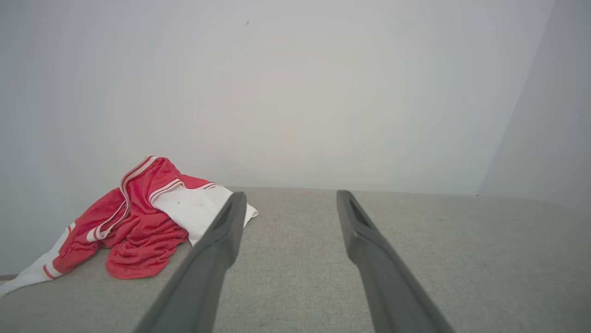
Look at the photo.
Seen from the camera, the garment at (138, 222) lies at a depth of 0.28 m.
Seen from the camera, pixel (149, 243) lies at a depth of 0.28 m.
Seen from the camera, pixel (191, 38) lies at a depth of 0.52 m.
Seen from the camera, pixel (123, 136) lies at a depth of 0.60 m.
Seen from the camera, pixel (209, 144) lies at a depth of 0.63 m.
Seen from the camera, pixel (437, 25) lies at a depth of 0.54 m.
